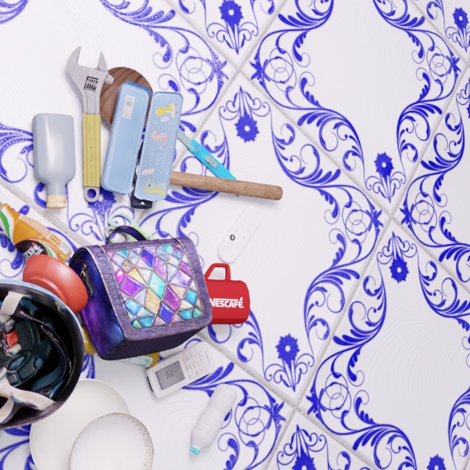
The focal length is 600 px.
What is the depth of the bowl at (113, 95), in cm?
110.8
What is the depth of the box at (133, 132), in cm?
108.0
